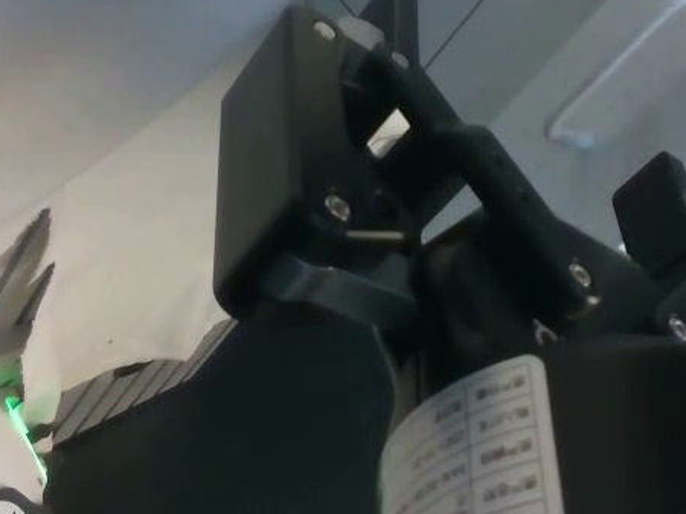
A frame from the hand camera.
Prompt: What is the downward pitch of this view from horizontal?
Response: approx. 13 deg

